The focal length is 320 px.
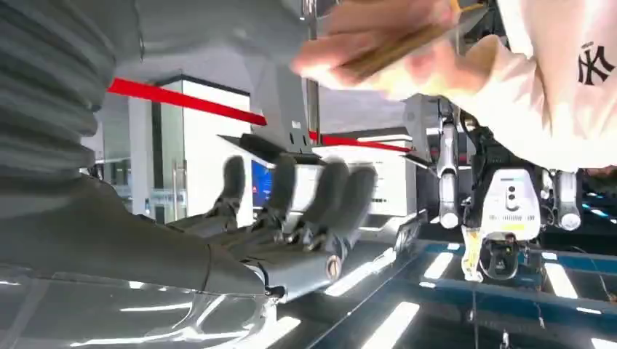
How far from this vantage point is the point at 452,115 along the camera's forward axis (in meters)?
1.798

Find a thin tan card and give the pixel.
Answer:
[388,51]

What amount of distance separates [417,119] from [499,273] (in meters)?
2.006

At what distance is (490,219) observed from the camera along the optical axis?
1.647 meters

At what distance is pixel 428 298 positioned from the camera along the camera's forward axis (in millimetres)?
4024

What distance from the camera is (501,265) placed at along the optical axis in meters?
1.755

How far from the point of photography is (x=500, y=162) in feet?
5.366

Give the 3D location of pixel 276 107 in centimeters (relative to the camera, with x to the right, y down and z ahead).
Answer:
(-13.0, -28.2, 128.5)

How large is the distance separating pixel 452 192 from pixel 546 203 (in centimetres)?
48.5

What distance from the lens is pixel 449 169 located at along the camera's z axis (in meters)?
1.780

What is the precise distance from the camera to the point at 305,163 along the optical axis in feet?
4.371

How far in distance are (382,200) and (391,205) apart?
0.792ft

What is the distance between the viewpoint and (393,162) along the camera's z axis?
7710 millimetres

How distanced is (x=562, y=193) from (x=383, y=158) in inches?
243.46

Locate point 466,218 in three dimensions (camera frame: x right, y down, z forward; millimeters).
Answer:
(890, 234, 1767)
